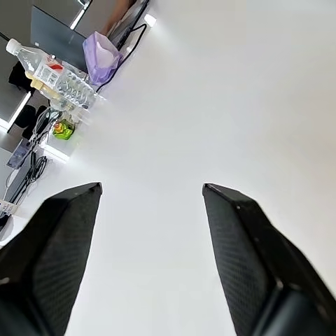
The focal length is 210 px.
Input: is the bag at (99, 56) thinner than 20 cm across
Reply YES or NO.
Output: YES
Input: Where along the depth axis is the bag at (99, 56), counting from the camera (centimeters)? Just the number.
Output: 56.4
